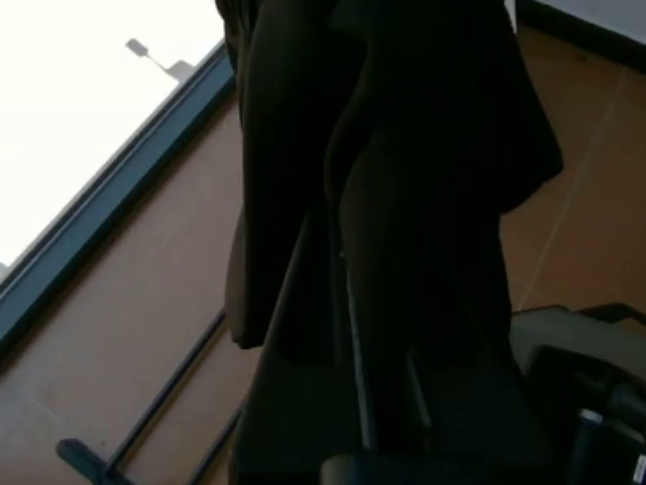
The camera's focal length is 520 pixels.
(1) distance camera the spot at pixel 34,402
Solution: 1.13 meters
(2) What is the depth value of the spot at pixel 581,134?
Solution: 1.48 meters
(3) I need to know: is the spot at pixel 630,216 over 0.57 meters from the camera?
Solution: yes
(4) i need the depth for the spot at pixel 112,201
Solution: 1.28 meters
